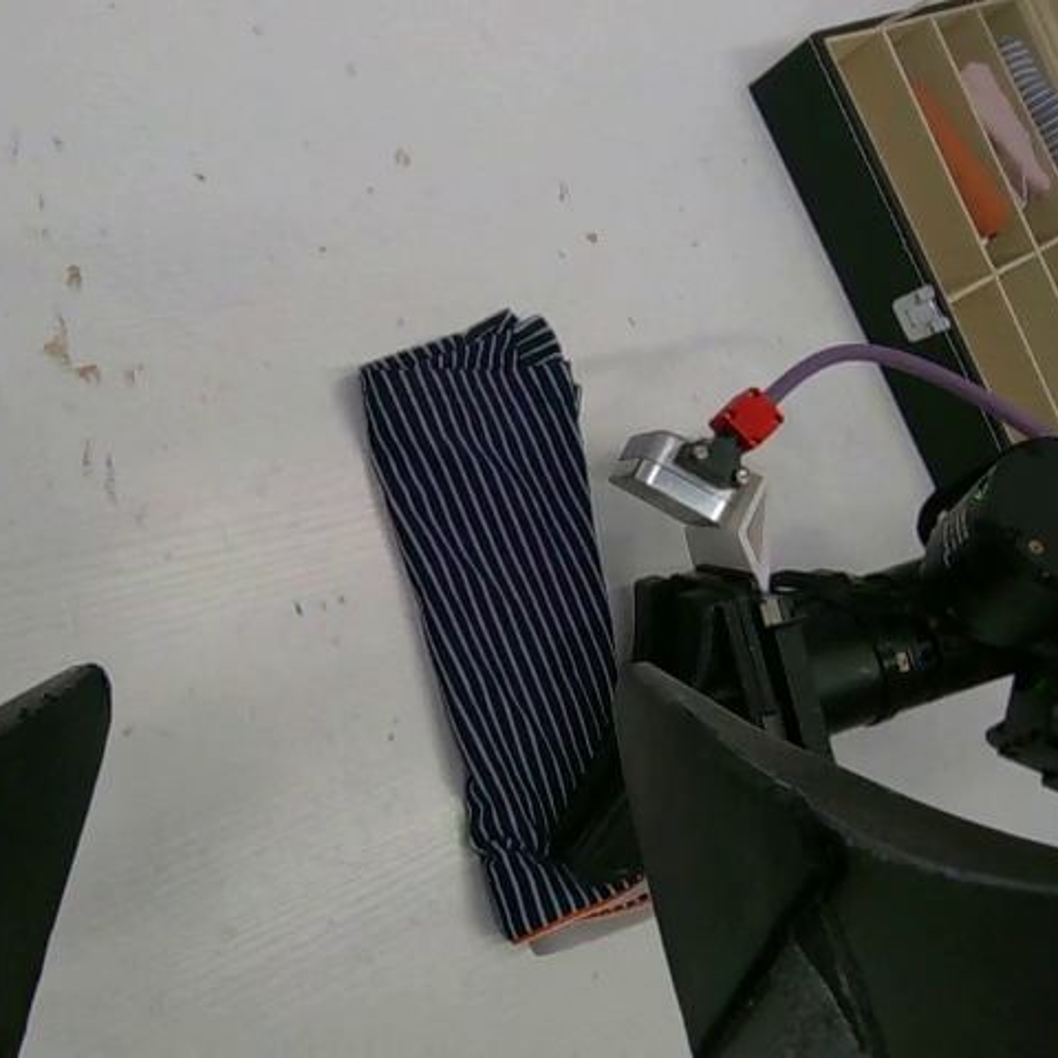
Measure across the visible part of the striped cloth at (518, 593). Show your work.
True size ~ 25.4 cm
Edges: (451, 337), (601, 908)
Size in pixels = sqrt((601 - 451)**2 + (908 - 337)**2) = 590 px
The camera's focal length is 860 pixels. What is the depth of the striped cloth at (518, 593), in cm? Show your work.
Distance from the camera = focal length * true size / size in pixels = 860 * 25.4 / 590 = 37.0 cm
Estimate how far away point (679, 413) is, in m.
0.445
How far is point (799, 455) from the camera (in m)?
0.479
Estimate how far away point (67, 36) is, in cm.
34.0
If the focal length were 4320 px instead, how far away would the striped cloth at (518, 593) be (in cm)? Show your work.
Distance from the camera = focal length * true size / size in pixels = 4320 * 25.4 / 590 = 186.0 cm
